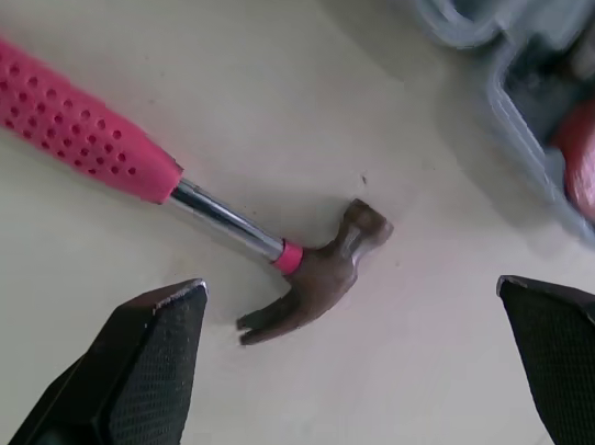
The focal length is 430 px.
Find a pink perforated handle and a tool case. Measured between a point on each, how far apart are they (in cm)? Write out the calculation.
Pink perforated handle: at (17, 92), depth: about 11.6 cm
Tool case: at (521, 30), depth: about 14.2 cm
Offset in the image plane: about 15.3 cm
Depth offset = 14.2 - 11.6 = 2.6 cm
Total distance = sqrt(offset in the image plane^2 + depth offset^2) = sqrt(15.3^2 + 2.6^2) = 15.5 cm
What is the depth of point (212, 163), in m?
0.14
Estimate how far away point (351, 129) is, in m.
0.15
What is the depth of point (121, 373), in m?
0.06
